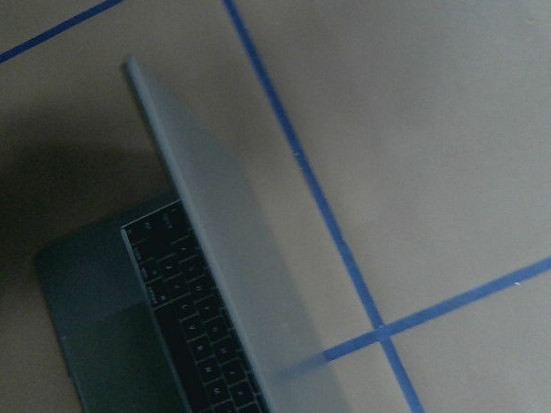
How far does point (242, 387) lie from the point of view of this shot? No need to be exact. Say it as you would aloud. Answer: thirty-seven centimetres
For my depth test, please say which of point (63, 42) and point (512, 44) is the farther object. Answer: point (63, 42)
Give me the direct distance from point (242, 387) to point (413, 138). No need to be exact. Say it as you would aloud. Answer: twenty-six centimetres
